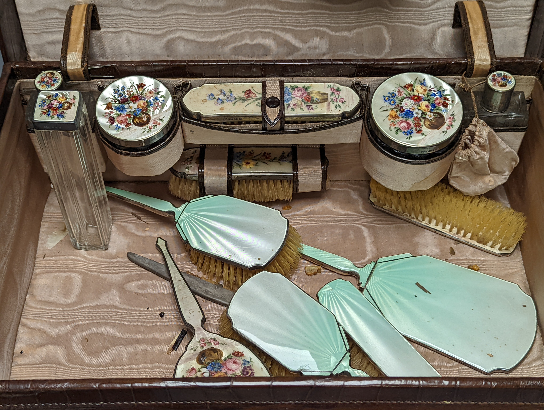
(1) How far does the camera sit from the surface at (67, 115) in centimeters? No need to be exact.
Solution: 73
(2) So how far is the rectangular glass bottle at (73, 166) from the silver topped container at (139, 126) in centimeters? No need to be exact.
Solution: 8
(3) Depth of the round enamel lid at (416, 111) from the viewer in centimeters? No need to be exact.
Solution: 78
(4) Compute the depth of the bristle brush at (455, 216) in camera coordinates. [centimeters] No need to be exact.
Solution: 84
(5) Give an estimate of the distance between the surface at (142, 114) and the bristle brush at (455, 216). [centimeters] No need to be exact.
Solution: 34
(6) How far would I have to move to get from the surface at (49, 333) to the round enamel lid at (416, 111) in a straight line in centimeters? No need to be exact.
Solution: 42
